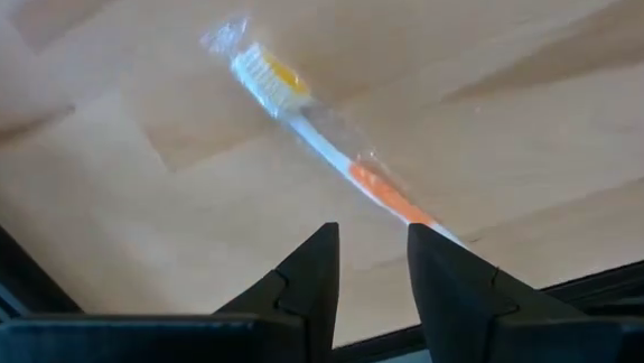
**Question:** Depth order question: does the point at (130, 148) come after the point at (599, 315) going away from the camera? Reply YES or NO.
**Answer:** NO

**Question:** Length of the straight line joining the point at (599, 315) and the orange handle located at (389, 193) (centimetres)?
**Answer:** 15.3 cm

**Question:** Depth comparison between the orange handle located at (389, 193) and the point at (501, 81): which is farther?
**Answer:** the orange handle located at (389, 193)

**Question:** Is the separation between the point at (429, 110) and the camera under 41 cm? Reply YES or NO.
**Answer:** YES

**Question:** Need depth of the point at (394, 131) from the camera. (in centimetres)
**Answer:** 16.9 cm

